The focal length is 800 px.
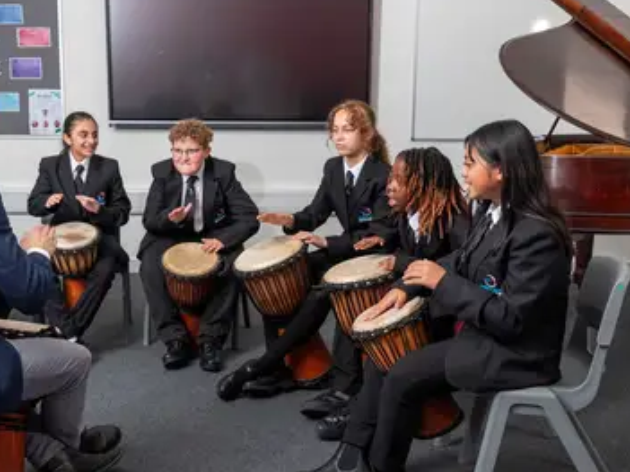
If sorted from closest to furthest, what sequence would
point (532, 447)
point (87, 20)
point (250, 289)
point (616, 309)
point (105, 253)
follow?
point (616, 309) → point (532, 447) → point (250, 289) → point (105, 253) → point (87, 20)

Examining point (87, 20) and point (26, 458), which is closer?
point (26, 458)

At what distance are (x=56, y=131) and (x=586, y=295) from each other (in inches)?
158

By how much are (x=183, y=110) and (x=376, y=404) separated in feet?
11.2

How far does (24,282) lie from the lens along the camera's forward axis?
73.5 inches

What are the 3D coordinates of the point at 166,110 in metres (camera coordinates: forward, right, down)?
(5.37, -1.01, -0.85)

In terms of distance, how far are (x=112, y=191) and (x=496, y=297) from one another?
103 inches

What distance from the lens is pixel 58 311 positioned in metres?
3.81

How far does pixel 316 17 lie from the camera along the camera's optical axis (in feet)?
17.4

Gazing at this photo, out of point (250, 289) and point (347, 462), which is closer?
point (347, 462)

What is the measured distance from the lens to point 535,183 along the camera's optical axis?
223cm

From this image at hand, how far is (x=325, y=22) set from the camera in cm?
532

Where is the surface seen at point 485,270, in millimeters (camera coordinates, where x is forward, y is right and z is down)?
(2304, 480, 97)

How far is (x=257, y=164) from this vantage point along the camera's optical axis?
18.1 feet

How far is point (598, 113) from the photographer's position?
3296 millimetres

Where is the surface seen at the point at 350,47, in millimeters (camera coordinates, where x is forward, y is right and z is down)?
(5358, 234, -1248)

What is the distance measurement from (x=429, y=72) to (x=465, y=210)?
2615 mm

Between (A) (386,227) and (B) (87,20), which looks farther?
(B) (87,20)

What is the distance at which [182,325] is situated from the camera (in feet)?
12.4

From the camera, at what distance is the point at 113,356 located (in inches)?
150

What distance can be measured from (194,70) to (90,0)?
0.82 m

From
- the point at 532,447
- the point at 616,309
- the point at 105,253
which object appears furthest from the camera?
the point at 105,253

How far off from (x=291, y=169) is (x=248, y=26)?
996mm
